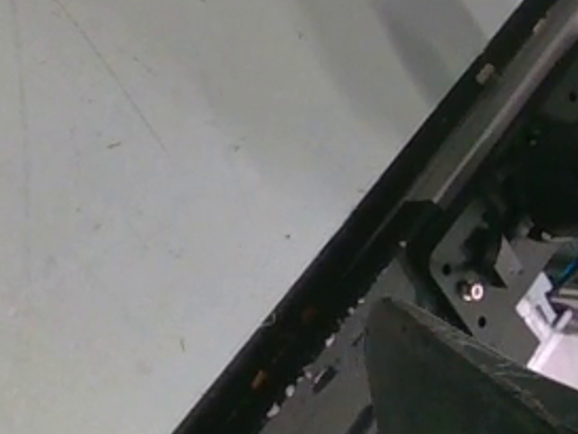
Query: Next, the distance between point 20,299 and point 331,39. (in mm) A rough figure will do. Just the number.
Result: 205
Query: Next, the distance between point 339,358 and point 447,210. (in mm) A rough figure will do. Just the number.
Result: 101
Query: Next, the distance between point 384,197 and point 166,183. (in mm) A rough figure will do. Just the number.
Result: 138
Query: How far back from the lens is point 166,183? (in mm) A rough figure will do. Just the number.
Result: 402
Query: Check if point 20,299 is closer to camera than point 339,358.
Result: Yes
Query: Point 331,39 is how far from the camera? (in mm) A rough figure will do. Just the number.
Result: 461
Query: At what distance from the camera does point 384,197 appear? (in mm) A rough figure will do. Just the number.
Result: 495
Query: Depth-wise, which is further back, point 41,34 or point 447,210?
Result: point 447,210
